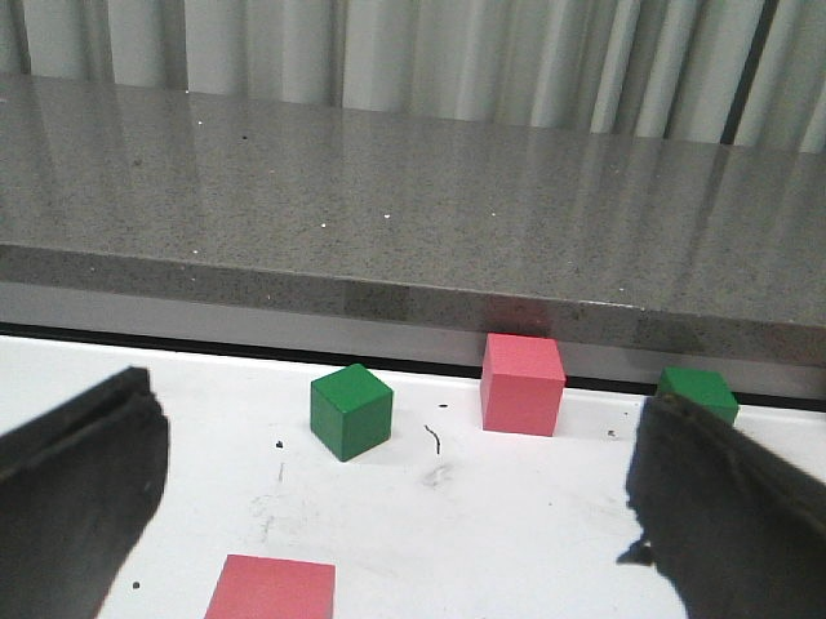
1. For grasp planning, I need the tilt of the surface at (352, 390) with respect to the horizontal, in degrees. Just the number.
1
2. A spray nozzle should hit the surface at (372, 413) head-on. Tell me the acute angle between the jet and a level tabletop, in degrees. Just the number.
3
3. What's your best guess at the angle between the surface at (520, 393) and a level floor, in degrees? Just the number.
89
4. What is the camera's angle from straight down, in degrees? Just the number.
59
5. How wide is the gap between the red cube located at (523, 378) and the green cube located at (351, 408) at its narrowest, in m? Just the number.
0.08
